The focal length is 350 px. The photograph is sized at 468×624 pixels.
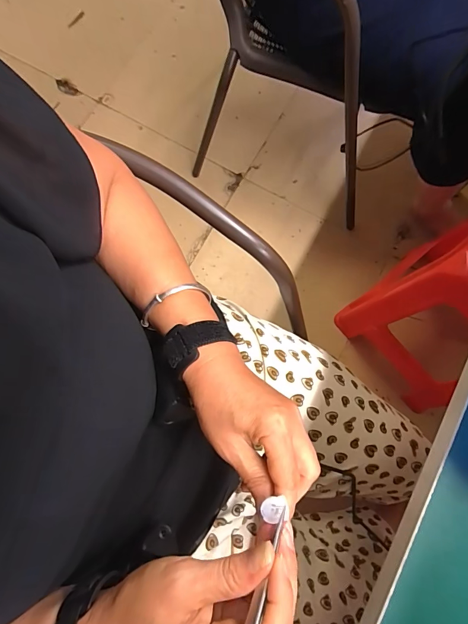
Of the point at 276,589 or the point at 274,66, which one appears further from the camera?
the point at 274,66

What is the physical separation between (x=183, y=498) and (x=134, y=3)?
1767mm

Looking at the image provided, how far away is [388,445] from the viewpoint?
1.506 feet

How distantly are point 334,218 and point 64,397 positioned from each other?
3.345ft

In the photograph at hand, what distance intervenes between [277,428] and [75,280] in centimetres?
18.2

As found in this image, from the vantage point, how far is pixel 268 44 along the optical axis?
80.0cm

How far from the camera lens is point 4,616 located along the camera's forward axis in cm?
22.8

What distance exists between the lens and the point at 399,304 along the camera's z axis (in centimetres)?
73.3

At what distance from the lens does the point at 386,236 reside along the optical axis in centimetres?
107.2

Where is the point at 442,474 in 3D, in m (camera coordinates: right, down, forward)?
(0.147, 0.115, 0.230)

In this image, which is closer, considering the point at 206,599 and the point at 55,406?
the point at 206,599

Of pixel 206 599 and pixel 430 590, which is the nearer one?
pixel 206 599

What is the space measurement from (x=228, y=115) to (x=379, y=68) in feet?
2.237

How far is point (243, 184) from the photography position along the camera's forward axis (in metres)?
1.148

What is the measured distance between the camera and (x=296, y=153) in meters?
1.236

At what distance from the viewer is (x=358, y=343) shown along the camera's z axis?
95.4cm

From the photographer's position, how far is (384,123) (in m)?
0.909

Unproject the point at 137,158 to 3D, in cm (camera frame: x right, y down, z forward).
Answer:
(-9.6, -15.3, 38.3)

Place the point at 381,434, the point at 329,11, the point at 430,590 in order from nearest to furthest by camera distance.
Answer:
the point at 430,590 < the point at 381,434 < the point at 329,11

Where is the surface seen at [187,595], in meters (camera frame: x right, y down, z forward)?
(-0.026, 0.165, 0.192)

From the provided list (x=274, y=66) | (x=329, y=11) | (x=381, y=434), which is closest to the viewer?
(x=381, y=434)

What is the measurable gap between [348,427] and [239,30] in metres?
0.793

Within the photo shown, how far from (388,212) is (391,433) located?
795 mm
